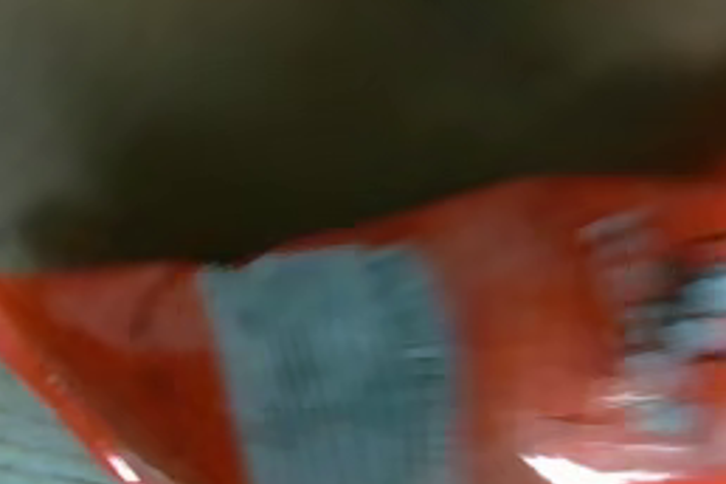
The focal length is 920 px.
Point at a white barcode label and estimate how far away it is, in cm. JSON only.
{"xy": [327, 316], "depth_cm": 12.6}
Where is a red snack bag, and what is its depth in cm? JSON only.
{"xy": [538, 431], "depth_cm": 13.0}
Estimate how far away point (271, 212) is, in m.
0.15
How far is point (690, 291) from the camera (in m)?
0.13
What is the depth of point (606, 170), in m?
0.16
